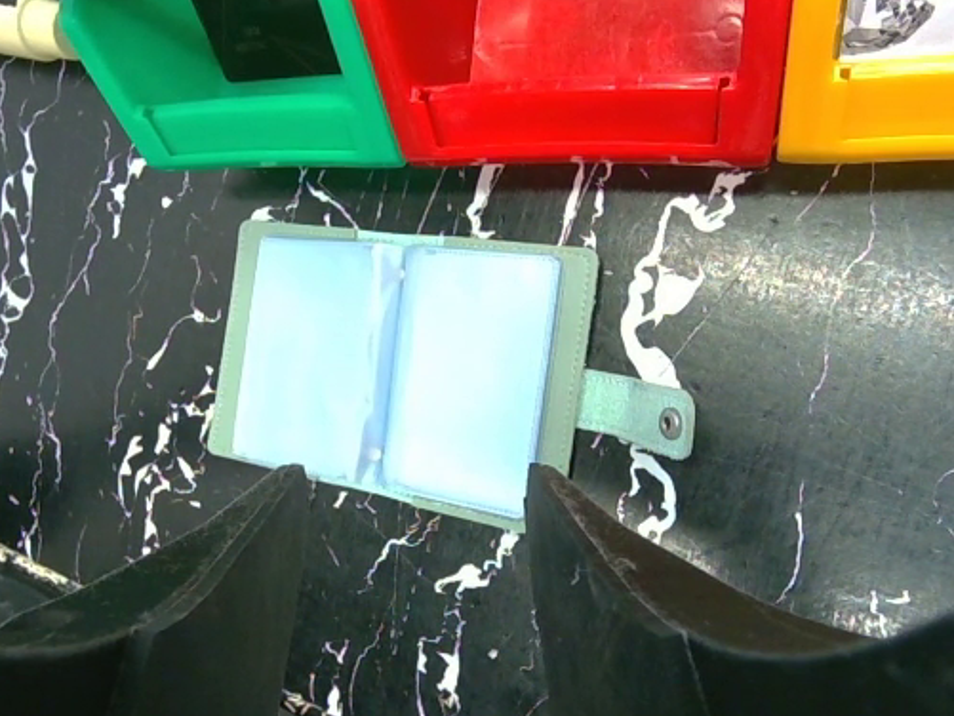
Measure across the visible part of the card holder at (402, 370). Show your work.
True span ≈ 10.2 cm
Edge pixels: (445, 512), (468, 241)
Span in the image = √((468 − 445)² + (512 − 241)²) = 272 px
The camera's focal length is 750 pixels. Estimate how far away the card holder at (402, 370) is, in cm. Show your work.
Distance from the camera = focal length × true span / span in the image = 750 × 10.2 / 272 = 28.1 cm
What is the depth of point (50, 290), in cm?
38.3
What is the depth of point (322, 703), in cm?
31.6
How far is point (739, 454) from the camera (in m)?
0.248
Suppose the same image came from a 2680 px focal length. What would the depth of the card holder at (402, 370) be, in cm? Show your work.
Distance from the camera = focal length × true span / span in the image = 2680 × 10.2 / 272 = 100.5 cm
